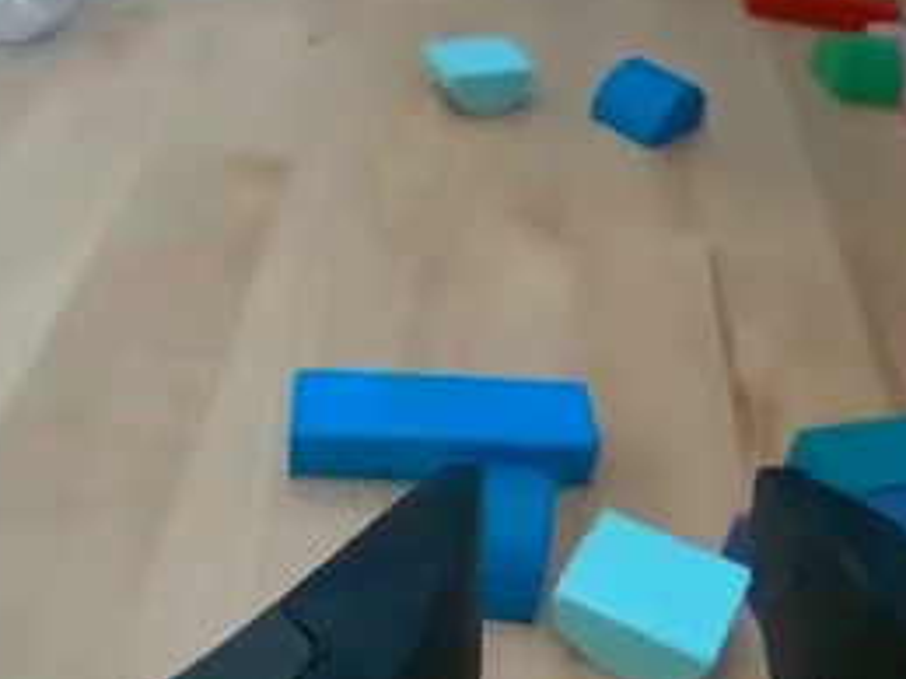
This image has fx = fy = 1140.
The teal block at (648,600) has a depth from the camera of 237mm.
The true width of the teal block at (648,600) is 35mm.
The picture puts the blue block at (383,425) at a depth of 272mm.
The real-world distance between the blue block at (383,425) and the light-blue cube at (477,64) is approximately 199mm.
